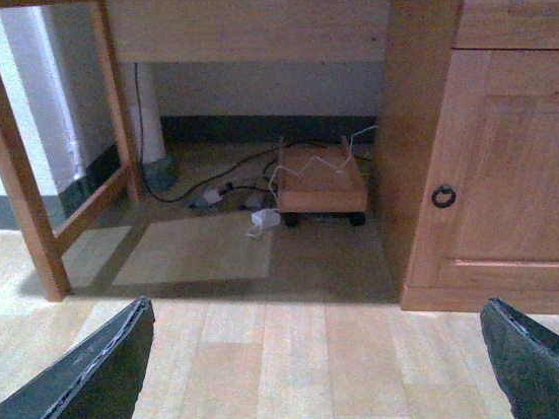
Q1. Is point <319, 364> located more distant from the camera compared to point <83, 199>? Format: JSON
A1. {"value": false}

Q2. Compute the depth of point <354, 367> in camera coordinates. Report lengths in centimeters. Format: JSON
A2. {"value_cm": 73.5}

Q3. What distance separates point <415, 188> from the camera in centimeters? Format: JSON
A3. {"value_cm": 78.2}

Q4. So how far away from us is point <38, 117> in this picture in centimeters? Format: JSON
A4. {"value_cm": 103.9}

